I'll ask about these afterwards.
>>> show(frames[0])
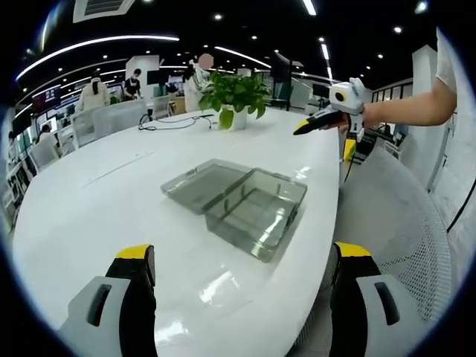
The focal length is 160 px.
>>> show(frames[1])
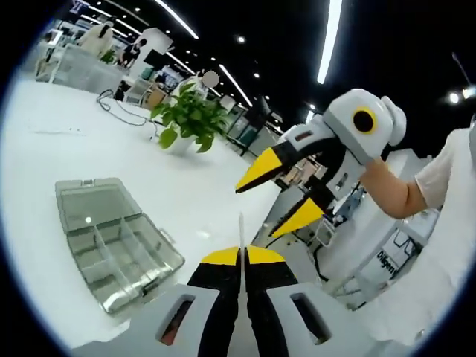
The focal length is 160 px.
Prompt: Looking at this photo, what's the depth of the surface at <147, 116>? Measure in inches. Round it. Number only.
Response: 33

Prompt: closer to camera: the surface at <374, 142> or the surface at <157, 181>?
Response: surface at <374, 142>

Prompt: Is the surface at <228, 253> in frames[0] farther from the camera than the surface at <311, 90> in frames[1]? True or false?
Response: false

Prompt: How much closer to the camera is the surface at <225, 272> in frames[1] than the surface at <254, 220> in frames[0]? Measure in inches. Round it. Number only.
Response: 7

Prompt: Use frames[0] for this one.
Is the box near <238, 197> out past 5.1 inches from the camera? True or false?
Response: true

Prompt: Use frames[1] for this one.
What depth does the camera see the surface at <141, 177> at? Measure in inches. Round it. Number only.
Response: 15

